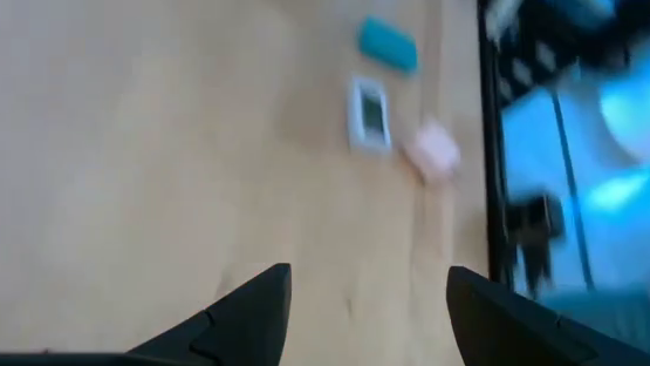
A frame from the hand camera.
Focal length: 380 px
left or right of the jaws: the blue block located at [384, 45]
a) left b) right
b

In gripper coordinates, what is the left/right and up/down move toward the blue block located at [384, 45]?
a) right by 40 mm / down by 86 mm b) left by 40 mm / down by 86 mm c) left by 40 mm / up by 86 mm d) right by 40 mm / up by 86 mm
d

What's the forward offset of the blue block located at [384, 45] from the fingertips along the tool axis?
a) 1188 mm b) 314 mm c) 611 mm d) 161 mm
b

